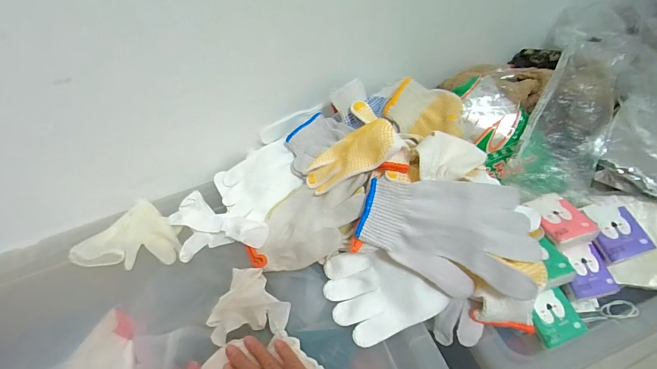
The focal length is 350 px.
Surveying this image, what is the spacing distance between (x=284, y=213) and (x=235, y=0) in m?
0.598

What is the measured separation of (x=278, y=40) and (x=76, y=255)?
0.670m

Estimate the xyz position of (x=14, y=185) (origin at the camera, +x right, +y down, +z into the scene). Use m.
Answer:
(-0.599, 0.002, 0.675)

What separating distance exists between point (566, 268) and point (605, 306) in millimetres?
96

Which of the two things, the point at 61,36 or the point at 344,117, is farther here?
the point at 61,36

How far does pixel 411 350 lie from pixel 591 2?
67.9 cm

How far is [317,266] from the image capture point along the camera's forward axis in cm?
50.6

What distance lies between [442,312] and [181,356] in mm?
341

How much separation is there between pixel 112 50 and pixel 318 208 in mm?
624

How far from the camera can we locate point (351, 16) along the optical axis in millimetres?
922

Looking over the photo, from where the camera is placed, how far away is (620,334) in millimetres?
426

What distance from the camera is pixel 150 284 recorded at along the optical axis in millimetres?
544

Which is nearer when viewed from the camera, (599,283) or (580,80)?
(599,283)

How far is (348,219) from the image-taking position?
0.465m

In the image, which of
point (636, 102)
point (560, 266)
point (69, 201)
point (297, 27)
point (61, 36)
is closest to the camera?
point (560, 266)

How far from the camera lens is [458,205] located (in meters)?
0.408

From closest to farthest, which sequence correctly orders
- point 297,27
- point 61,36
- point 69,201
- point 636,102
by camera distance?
point 636,102 → point 61,36 → point 69,201 → point 297,27

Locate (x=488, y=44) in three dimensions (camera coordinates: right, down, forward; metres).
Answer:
(0.367, -0.322, 0.809)

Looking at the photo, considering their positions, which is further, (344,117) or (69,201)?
(69,201)

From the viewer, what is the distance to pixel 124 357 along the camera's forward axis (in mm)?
472

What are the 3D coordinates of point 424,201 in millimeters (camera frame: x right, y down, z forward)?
(112, 20, 414)

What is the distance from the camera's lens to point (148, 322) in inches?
20.83

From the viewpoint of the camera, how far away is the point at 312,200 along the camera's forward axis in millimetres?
518
